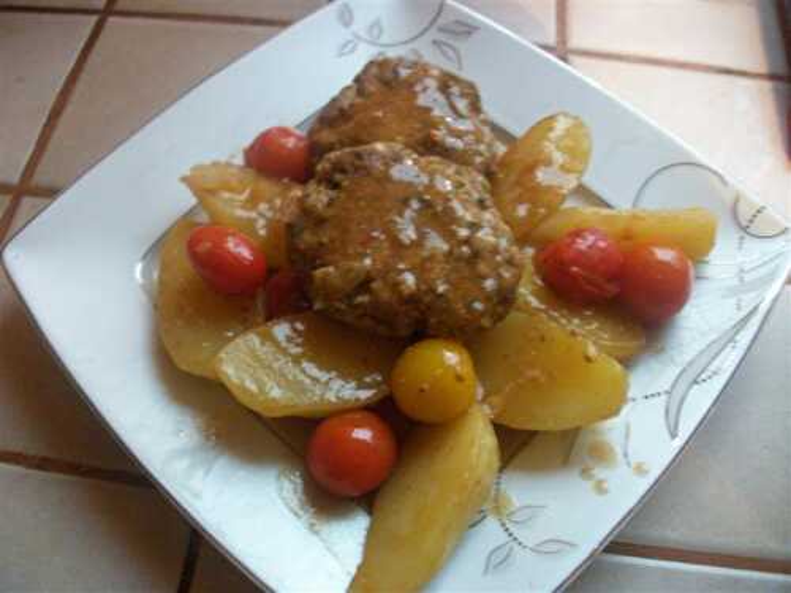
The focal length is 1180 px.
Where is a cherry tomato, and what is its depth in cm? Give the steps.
Pixel: (351, 453)
Opposite edges: (312, 475), (391, 430)
Apparent span = sqrt((391 - 312)^2 + (475 - 430)^2) = 91 px
Physical span ≈ 3.1 cm
Distance from the camera = focal length * physical span / apparent span = 1180 * 3.1 / 91 = 40.2 cm
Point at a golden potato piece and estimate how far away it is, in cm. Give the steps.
Pixel: (306, 367)
Opposite edges: (217, 369), (394, 361)
Apparent span = sqrt((394 - 217)^2 + (369 - 361)^2) = 177 px
Physical span ≈ 6.3 cm
Distance from the camera = focal length * physical span / apparent span = 1180 * 6.3 / 177 = 42.0 cm
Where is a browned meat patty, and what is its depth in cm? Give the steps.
Pixel: (404, 244)
Opposite edges: (302, 203), (514, 288)
Apparent span = sqrt((514 - 302)^2 + (288 - 203)^2) = 228 px
Physical span ≈ 8.2 cm
Distance from the camera = focal length * physical span / apparent span = 1180 * 8.2 / 228 = 42.4 cm
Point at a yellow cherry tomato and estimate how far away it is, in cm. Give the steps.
Pixel: (434, 381)
Opposite edges: (399, 405), (470, 358)
Apparent span = sqrt((470 - 399)^2 + (405 - 358)^2) = 85 px
Physical span ≈ 2.9 cm
Distance from the camera = focal length * physical span / apparent span = 1180 * 2.9 / 85 = 40.3 cm
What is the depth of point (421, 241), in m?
0.424
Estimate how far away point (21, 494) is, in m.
0.427
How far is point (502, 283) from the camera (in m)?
0.423
